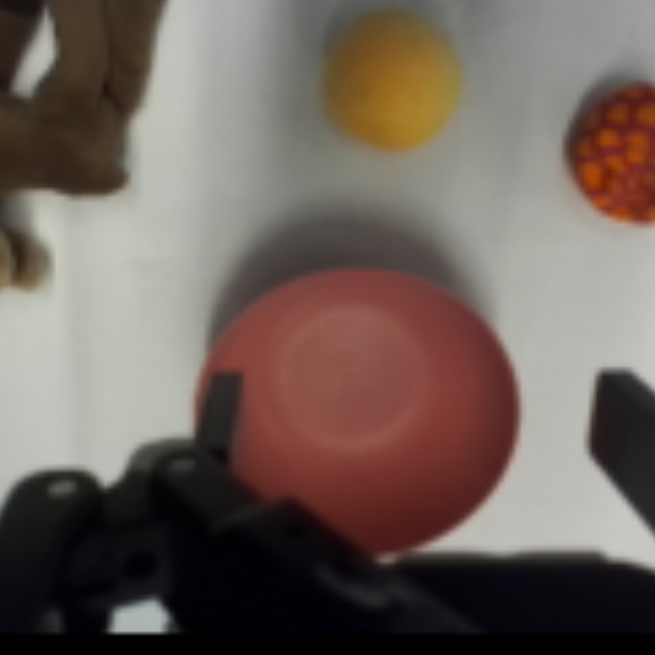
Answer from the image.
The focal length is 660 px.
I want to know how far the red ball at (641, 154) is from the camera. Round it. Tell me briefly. It's about 32 cm away.
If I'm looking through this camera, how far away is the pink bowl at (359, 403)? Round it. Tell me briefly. Maybe 42 cm.
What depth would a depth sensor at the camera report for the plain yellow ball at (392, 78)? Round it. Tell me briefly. That's 30 cm.
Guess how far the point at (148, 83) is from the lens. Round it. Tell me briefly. Around 35 cm.
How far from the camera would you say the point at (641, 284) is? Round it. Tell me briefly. Around 40 cm.
